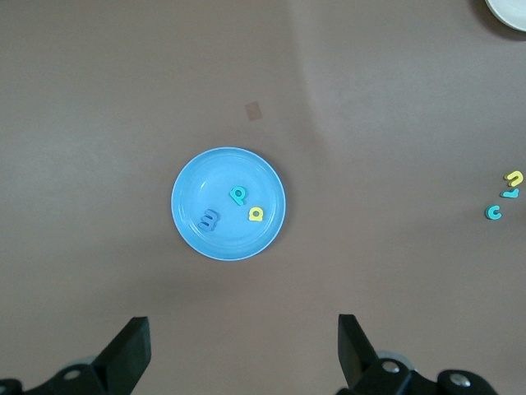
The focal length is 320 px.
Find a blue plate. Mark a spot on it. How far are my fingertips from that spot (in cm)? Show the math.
Where the fingertips would meet: at (245, 321), depth ≈ 16.4 cm
Blue plate: at (228, 192), depth ≈ 56.7 cm
Ahead = object depth - fingertip depth = 56.7 - 16.4 = 40.3 cm
Right of the fingertips ≈ -5.5 cm
Down from the fingertips ≈ -7.7 cm
Total distance = √(ahead² + right² + down²) = √(40.3² + (-5.5)² + (-7.7)²) = 41.4 cm
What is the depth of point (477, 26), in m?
0.53
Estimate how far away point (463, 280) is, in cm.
58.4
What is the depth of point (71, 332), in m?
0.61
